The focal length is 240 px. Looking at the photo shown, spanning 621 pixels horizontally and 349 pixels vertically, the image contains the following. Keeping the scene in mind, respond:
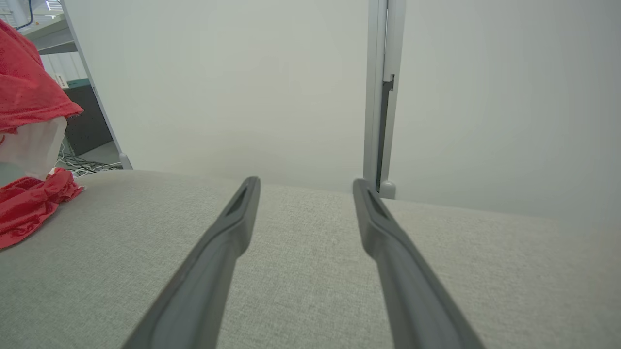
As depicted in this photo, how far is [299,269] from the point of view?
22.1 cm

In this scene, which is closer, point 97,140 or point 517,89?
point 517,89

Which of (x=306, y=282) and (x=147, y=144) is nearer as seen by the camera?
(x=306, y=282)

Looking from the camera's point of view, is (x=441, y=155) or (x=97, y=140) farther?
(x=97, y=140)

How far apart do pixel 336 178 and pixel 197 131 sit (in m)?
0.47

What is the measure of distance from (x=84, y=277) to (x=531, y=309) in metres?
0.40

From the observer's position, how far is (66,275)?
0.753 ft

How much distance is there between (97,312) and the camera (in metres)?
0.19

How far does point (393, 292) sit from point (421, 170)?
555mm

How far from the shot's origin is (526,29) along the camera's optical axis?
0.39 m

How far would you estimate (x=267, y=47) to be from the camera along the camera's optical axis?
55.8 cm

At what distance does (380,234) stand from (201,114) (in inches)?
29.70

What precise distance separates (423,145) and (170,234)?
0.51 metres

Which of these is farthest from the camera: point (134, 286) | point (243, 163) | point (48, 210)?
point (243, 163)

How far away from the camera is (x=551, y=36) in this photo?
376mm

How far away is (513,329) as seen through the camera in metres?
0.16

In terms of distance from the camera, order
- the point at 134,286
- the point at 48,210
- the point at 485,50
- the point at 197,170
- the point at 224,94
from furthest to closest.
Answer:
the point at 197,170 > the point at 224,94 > the point at 485,50 > the point at 48,210 > the point at 134,286

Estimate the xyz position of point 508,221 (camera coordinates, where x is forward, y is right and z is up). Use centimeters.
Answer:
(28.4, 24.6, -6.2)

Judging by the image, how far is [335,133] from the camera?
59.5 cm

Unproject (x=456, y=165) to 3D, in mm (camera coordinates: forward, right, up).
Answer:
(526, 331, 15)

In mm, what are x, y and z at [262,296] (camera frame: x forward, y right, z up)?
(197, -40, -105)

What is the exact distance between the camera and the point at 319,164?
65.0 cm

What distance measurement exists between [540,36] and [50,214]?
832 millimetres
